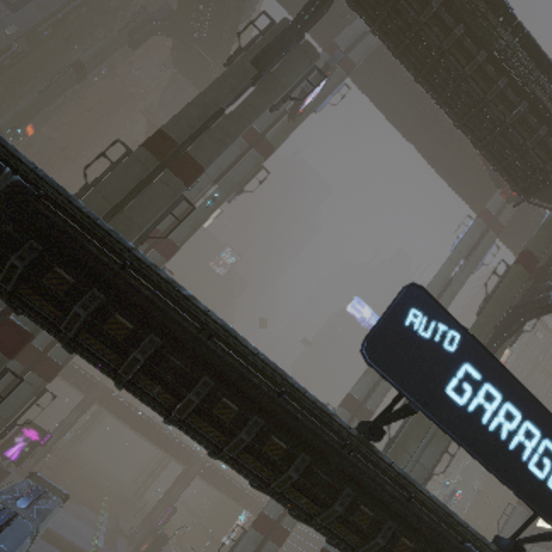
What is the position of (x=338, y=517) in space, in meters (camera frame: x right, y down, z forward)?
(1.40, 5.57, 11.83)

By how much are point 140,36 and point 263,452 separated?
170 feet

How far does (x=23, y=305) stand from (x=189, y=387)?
3547 millimetres

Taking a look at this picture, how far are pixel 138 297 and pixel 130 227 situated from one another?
37.6 ft

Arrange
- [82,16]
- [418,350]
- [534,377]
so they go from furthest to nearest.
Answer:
[534,377] > [82,16] > [418,350]

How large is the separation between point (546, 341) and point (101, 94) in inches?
2701

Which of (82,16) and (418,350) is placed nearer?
(418,350)

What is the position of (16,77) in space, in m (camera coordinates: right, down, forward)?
(-23.04, -17.38, 60.83)

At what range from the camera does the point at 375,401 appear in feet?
112

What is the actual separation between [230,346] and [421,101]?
36.6m

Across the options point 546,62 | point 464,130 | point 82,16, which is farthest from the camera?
point 82,16

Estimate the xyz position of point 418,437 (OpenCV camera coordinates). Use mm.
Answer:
(6348, 7204, 22971)

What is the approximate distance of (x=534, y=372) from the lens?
69132 millimetres

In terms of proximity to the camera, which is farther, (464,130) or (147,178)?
(464,130)

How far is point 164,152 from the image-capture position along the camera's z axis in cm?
2372

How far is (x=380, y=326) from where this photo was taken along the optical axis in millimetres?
10427

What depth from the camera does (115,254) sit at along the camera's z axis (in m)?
12.6

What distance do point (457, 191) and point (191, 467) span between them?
4220 centimetres

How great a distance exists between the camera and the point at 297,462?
11.6 meters

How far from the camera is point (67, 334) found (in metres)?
11.8

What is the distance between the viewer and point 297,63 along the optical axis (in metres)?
26.4

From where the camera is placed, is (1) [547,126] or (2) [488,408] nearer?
(2) [488,408]

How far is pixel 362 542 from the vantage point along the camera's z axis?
11788 mm
